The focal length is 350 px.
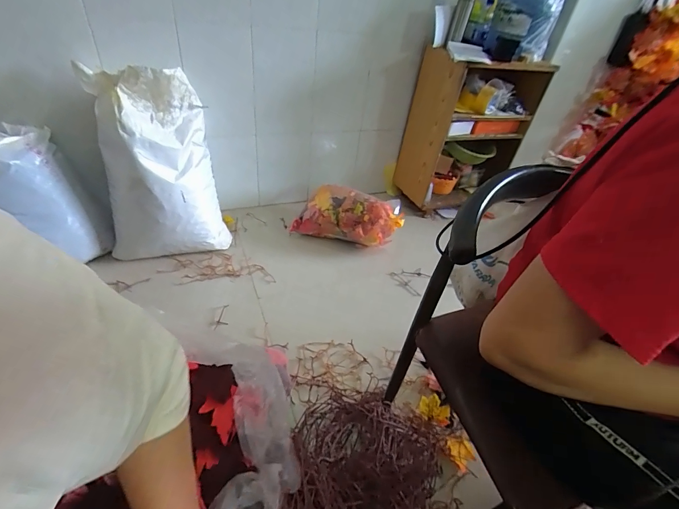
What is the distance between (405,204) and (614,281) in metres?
1.691

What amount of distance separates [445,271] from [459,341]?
0.501 ft

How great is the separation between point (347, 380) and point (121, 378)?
885 mm

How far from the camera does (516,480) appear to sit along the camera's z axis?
0.527 metres

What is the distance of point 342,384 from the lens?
105.3 cm

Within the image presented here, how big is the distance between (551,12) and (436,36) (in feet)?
1.488

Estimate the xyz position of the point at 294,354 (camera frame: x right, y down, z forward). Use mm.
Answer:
(-144, 323, 1130)

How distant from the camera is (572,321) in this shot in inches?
13.16

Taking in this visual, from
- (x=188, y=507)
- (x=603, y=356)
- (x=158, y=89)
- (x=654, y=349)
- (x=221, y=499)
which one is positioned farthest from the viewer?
(x=158, y=89)

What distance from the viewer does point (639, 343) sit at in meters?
0.293

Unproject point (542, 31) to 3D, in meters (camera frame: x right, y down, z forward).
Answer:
(0.859, -0.943, 1.480)

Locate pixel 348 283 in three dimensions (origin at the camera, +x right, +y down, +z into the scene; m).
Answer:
(0.039, 0.119, 1.445)

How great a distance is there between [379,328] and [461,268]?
1.842 feet

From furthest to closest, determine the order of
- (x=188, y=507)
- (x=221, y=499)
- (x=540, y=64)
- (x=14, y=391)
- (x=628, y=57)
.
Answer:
(x=628, y=57), (x=540, y=64), (x=221, y=499), (x=188, y=507), (x=14, y=391)

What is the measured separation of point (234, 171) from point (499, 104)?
140.8 centimetres

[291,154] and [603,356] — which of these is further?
[291,154]

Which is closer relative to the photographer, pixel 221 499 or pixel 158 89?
pixel 221 499

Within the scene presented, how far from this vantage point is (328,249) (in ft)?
5.193

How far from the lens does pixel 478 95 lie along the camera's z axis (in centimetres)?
155.4

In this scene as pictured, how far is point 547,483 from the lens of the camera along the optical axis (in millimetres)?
514

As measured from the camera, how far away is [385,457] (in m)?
0.793

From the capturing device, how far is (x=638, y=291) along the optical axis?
29.5 centimetres

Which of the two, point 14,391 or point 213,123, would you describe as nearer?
point 14,391
